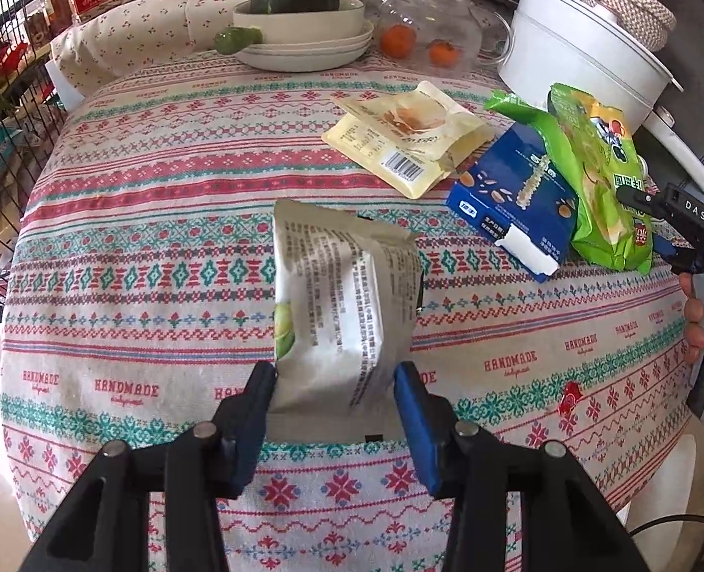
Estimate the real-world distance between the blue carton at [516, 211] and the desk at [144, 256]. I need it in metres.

0.237

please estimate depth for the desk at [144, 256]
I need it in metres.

0.160

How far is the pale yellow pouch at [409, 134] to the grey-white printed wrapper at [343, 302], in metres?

0.152

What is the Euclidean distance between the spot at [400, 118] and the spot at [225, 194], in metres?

0.150

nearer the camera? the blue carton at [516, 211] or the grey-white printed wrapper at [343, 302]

grey-white printed wrapper

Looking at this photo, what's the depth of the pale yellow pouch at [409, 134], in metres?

0.204

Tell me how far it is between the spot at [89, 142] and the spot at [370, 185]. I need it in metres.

0.278

